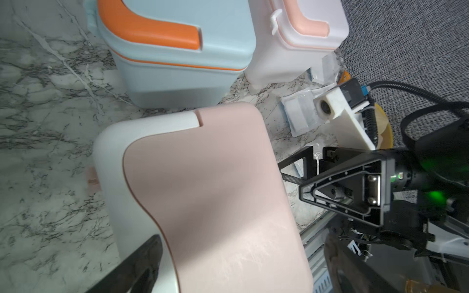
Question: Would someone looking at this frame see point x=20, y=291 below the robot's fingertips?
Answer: yes

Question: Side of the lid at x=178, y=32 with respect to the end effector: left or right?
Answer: left

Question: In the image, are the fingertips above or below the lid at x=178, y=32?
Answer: below

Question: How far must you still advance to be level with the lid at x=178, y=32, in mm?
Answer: ~117 millimeters

